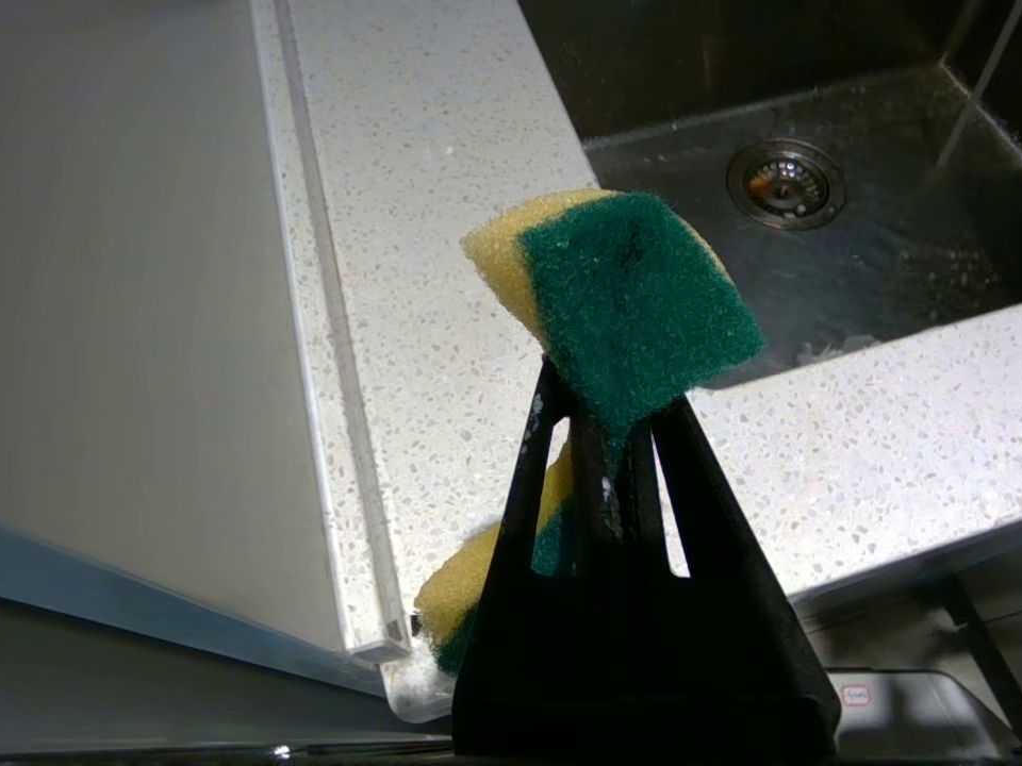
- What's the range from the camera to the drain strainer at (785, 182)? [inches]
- roughly 26.4 in
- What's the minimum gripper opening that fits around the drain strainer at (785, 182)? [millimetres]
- roughly 112 mm
